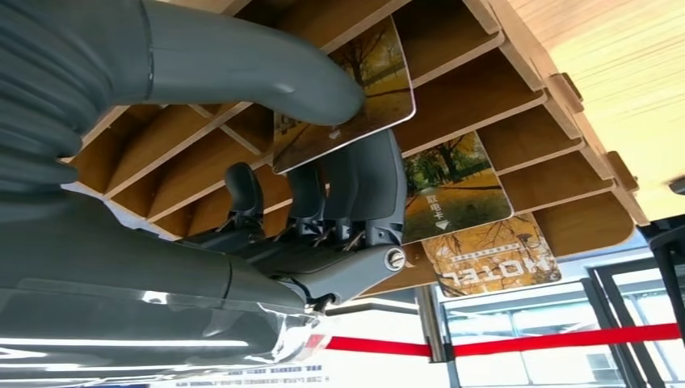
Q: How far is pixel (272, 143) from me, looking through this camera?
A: roughly 15.1 centimetres
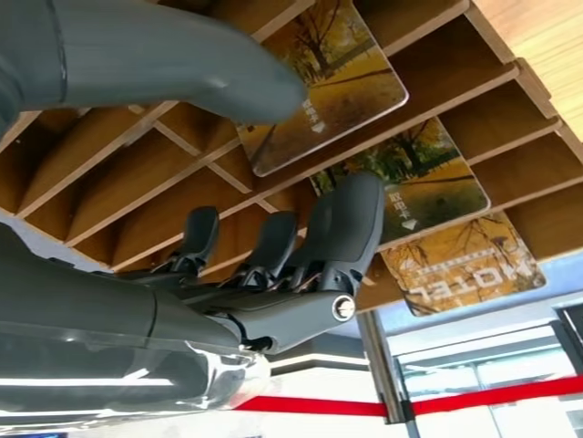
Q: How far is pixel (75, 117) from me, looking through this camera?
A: roughly 18.0 centimetres
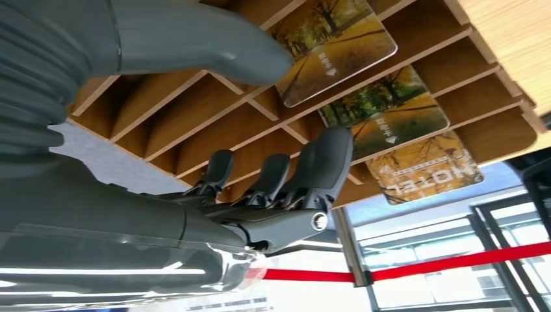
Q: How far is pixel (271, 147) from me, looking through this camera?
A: roughly 19.3 centimetres
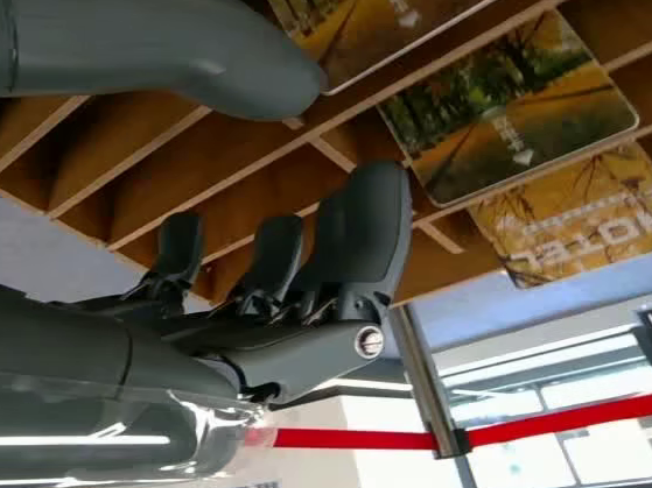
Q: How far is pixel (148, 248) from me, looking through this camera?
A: roughly 18.8 centimetres
